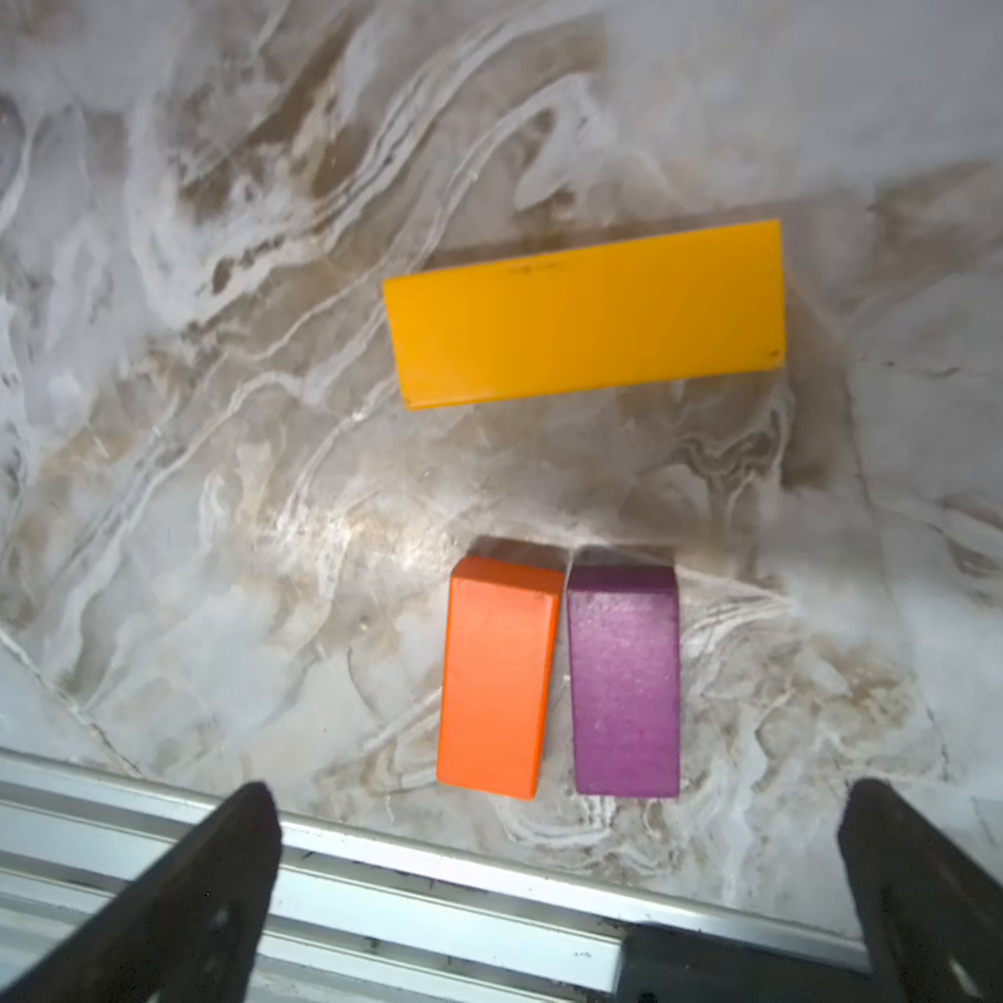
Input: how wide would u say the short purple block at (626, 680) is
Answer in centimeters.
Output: Just about 2.9 centimeters.
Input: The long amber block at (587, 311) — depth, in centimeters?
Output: I'd estimate 13.2 centimeters.
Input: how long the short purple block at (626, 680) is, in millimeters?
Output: I'd guess 62 millimeters.
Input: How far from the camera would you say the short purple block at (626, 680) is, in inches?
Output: Approximately 6.0 inches.
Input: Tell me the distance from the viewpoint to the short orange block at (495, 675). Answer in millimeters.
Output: 157 millimeters or so.
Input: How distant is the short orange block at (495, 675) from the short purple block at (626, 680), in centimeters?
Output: About 3.5 centimeters apart.
